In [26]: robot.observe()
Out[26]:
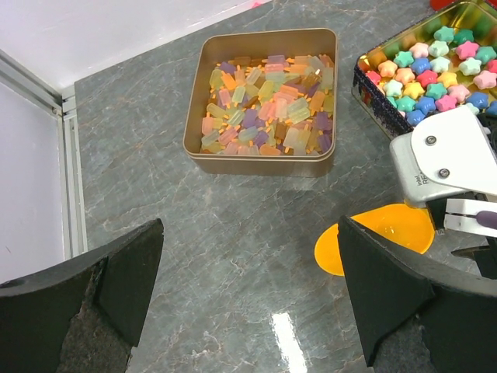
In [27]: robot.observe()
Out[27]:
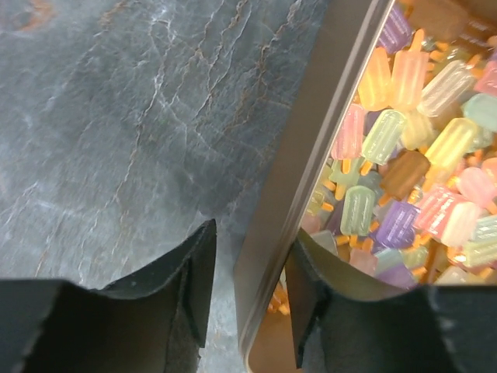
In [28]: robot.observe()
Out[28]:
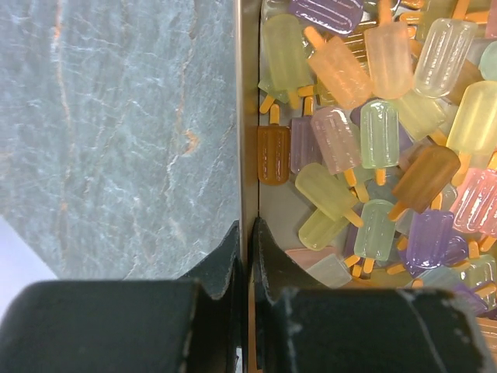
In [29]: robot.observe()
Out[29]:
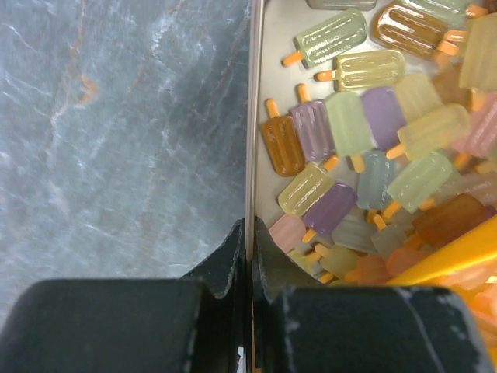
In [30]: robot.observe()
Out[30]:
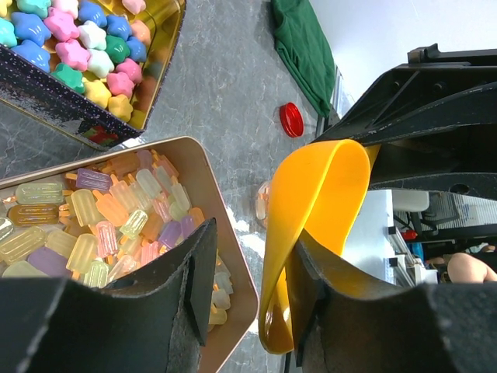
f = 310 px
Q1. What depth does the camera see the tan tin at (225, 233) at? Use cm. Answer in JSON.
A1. {"answer_cm": 29}

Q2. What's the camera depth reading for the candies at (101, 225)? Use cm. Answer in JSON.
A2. {"answer_cm": 23}

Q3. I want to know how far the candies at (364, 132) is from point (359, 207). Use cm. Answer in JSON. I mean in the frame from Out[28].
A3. {"answer_cm": 4}

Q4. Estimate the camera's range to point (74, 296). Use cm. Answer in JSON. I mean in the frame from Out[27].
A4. {"answer_cm": 4}

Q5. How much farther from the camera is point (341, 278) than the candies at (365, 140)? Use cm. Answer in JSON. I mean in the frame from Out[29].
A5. {"answer_cm": 2}

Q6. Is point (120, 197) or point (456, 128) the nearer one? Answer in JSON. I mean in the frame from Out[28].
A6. {"answer": "point (456, 128)"}

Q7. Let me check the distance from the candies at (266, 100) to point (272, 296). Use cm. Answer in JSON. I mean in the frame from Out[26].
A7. {"answer_cm": 26}

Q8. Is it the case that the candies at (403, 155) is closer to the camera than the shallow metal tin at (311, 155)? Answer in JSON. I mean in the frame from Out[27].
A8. {"answer": false}

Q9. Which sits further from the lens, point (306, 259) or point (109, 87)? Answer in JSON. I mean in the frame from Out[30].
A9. {"answer": "point (109, 87)"}

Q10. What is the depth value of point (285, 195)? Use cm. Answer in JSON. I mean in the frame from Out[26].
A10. {"answer_cm": 39}

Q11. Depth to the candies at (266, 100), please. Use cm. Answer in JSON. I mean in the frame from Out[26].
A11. {"answer_cm": 43}

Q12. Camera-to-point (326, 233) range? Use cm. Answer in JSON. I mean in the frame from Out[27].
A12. {"answer_cm": 17}

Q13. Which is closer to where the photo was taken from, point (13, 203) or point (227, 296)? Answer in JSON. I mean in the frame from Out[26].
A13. {"answer": "point (227, 296)"}

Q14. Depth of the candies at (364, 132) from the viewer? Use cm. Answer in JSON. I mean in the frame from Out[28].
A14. {"answer_cm": 15}

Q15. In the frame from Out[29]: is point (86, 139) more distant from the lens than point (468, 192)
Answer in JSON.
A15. {"answer": true}

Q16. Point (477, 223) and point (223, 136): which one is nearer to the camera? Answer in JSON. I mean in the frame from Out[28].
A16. {"answer": "point (477, 223)"}

